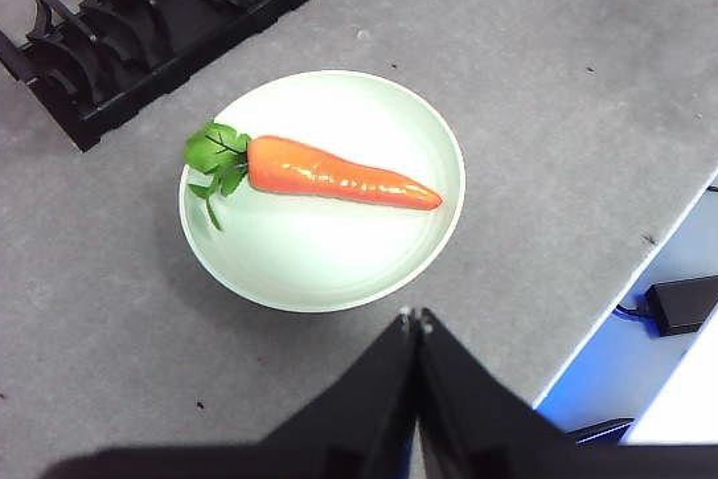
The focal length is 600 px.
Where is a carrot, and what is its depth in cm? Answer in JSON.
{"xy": [283, 166], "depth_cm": 42.9}
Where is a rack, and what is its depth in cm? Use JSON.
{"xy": [98, 64], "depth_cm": 45.5}
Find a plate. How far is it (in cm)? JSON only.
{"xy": [298, 253], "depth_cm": 42.4}
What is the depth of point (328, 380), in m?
0.38
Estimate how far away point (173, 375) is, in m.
0.38
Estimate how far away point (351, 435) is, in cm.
8.0
